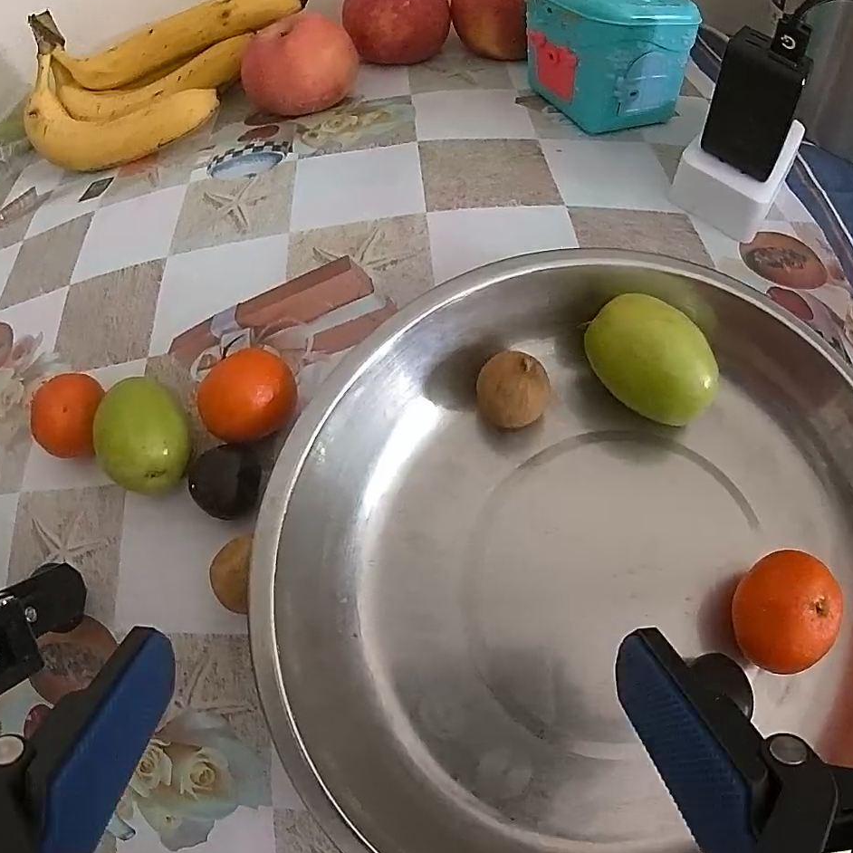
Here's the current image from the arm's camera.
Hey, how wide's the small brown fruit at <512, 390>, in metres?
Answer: I'd say 0.026 metres.
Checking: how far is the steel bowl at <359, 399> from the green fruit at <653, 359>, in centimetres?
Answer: roughly 9.7 centimetres
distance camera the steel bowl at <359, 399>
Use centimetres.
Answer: About 17.8 centimetres from the camera.
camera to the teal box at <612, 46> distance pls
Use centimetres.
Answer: Roughly 19.4 centimetres from the viewpoint.
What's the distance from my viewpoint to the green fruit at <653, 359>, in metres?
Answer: I'd say 0.163 metres.
